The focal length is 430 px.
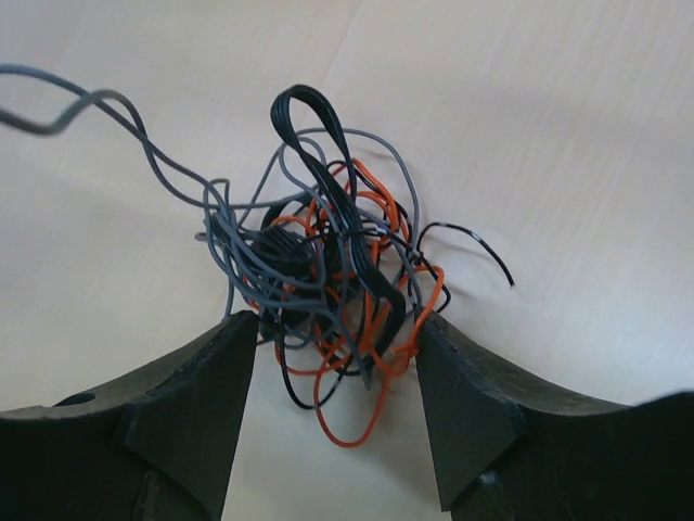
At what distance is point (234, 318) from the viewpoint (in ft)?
0.43

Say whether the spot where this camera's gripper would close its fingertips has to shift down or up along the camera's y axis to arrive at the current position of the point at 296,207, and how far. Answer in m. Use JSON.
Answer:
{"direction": "up", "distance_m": 0.045}

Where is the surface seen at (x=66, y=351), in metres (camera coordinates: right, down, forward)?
(-0.159, 0.049, 0.238)

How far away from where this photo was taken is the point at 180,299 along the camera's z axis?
217 mm

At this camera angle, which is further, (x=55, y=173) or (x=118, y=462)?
(x=55, y=173)

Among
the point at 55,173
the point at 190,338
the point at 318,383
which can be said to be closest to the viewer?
the point at 318,383

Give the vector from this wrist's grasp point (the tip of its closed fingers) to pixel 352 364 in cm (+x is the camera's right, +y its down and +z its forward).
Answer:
(0.7, 2.2, 2.8)

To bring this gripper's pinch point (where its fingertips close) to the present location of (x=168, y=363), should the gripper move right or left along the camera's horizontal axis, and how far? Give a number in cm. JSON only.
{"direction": "left", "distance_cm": 3.5}

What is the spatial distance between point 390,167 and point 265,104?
0.08 m

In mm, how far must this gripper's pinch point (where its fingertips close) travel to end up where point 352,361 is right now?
34

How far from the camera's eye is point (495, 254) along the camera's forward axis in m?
0.17

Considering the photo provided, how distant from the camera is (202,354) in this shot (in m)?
0.10

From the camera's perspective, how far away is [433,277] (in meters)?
0.17

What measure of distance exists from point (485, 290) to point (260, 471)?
12.3cm

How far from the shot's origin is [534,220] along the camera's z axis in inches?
6.48

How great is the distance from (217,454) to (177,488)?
2.3 centimetres

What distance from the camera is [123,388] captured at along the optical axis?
0.08 metres

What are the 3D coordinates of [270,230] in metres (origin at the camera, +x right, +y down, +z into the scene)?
(-0.030, -0.012, 0.163)

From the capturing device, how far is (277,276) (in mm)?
152

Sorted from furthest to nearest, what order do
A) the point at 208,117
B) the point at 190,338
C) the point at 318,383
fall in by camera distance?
the point at 208,117 > the point at 190,338 > the point at 318,383

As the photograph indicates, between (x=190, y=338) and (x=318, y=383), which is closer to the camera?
(x=318, y=383)

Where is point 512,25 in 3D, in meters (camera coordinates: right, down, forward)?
(0.070, -0.102, 0.181)

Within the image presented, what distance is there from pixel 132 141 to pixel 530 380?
25.0cm

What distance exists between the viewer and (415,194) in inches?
7.11

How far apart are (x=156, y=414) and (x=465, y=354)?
2.57 inches

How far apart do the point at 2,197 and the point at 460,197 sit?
298 mm

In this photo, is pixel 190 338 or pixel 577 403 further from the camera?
pixel 190 338
